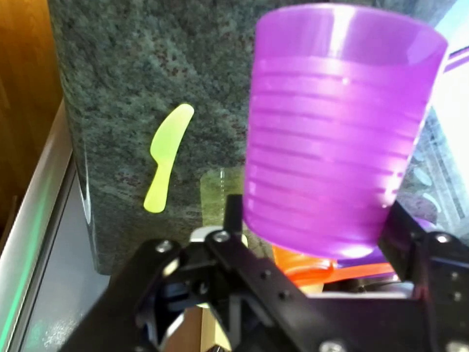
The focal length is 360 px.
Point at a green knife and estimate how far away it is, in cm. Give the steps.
Pixel: (167, 156)
Endpoints: (149, 152), (175, 160)
Apparent span = sqrt((175 - 149)^2 + (160 - 152)^2) = 27 px
True span: about 2.3 cm
Depth = focal length * true span / apparent span = 360 * 2.3 / 27 = 30.7 cm
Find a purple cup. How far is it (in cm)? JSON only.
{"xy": [329, 132], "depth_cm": 11.8}
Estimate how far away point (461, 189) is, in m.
0.382
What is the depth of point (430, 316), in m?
0.078
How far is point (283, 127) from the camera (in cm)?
12.5
